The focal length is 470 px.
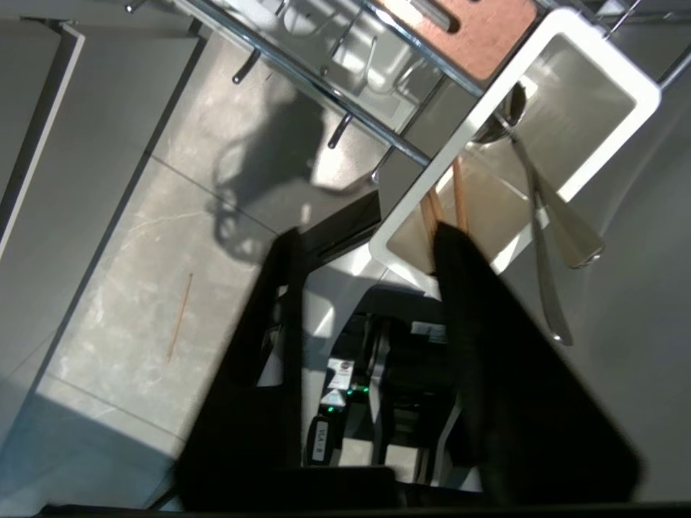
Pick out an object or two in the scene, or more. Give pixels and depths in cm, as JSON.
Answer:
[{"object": "chopsticks", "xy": [456, 198], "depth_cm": 32.3}, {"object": "fork", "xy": [525, 162], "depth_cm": 28.4}, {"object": "holder", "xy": [627, 76], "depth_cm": 24.2}, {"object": "thin wooden stick", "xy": [180, 316], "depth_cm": 101.7}]

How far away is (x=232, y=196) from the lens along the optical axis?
89.7cm

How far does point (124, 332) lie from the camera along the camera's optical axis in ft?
3.40

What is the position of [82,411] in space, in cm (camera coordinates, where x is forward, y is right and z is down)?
(113.7, -66.0, 38.1)

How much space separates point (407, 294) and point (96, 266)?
2.182 feet

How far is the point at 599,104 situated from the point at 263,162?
2.225ft

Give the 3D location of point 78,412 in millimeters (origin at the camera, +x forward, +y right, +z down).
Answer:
(1139, -671, 386)

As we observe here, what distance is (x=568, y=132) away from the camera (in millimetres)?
278

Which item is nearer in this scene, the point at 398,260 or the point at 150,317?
the point at 398,260

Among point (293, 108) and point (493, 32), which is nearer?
point (493, 32)

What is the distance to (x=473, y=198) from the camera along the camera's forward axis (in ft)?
1.02

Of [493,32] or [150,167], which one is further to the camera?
[150,167]

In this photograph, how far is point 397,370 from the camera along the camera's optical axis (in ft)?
2.62

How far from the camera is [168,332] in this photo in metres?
1.03

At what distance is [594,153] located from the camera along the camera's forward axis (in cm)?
25.8

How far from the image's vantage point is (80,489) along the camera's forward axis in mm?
1269

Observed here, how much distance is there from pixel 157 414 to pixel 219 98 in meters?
0.79

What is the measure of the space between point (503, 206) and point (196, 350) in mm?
915
